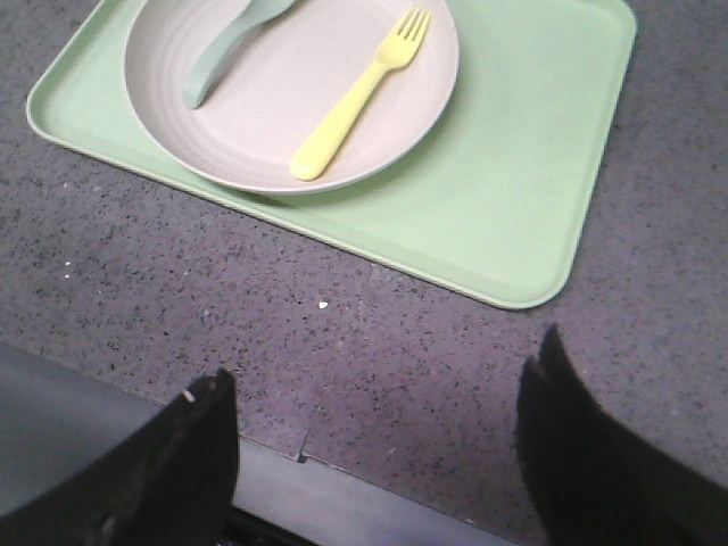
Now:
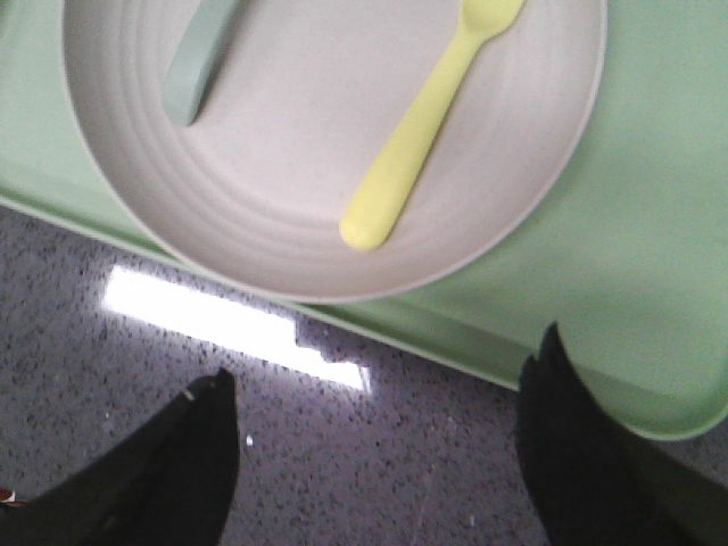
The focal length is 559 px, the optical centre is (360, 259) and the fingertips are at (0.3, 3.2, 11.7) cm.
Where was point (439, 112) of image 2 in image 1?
[356, 108]
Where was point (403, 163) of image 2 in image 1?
[331, 133]
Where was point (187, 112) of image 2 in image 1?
[196, 97]
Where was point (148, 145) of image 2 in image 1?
[167, 115]
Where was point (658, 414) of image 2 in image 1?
[510, 295]
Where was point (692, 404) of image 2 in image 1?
[534, 288]
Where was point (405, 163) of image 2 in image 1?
[332, 133]
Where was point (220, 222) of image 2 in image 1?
[209, 159]
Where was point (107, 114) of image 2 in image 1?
[146, 100]
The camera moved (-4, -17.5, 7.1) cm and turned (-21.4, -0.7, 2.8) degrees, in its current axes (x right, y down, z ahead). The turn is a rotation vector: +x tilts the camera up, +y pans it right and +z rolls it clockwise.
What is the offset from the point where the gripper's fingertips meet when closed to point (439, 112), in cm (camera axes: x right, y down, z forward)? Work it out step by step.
Same point in image 1: (356, 108)
Lens distortion: small
With the camera's turn undone = (356, 108) rotated by (21.4, 0.7, -2.8) degrees = (348, -154)
Parallax in y = -154 - 112 = -266 px
Pixels from centre = -154 - 259 = -413 px
Depth = (focal length · move down - pixels from centre · move ahead) / parallax = (559 · (-17.5) - (-413) · 7.1) / (-266) = (-9782.5 - (-2932.3)) / (-266) = -6850.2 / (-266) = 25.8 cm
Right of the camera = (x - centre x) · depth / focal length = (439 - 360) · 25.8 / 559 = 3.6 cm
Down from the camera = (y - centre y) · depth / focal length = (112 - 259) · 25.8 / 559 = -6.8 cm
From the fingertips = (right, down, depth) - fingertips = (3.6, -6.8, 25.8) - (0.3, 3.2, 11.7) = (3.3, -10.0, 14.1) cm
Between the fingers? no
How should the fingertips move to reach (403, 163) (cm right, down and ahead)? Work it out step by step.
Same point in image 1: (331, 133)
Lens distortion: small
With the camera's turn undone = (331, 133) rotated by (21.4, 0.7, -2.8) degrees = (320, -117)
Parallax in y = -117 - 163 = -280 px
Pixels from centre = -117 - 259 = -376 px
Depth = (focal length · move down - pixels from centre · move ahead) / parallax = (559 · (-17.5) - (-376) · 7.1) / (-280) = (-9782.5 - (-2669.6)) / (-280) = -7112.9 / (-280) = 25.4 cm
Right of the camera = (x - centre x) · depth / focal length = (403 - 360) · 25.4 / 559 = 2.0 cm
Down from the camera = (y - centre y) · depth / focal length = (163 - 259) · 25.4 / 559 = -4.4 cm
From the fingertips = (right, down, depth) - fingertips = (2.0, -4.4, 25.4) - (0.3, 3.2, 11.7) = (1.7, -7.6, 13.7) cm
Between the fingers? no
